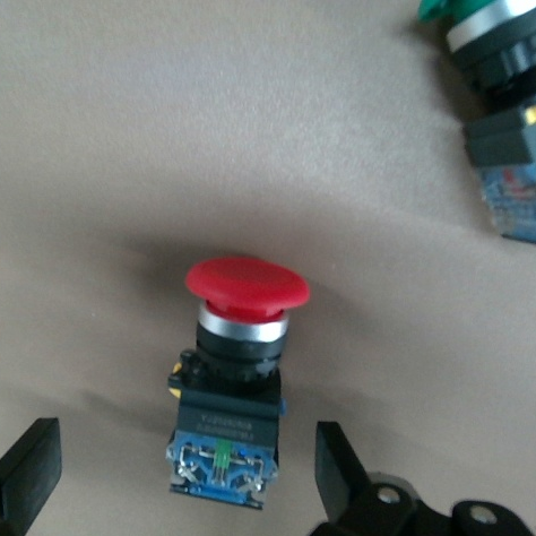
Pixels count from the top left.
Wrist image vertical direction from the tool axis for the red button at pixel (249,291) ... up
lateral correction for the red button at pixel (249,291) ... right
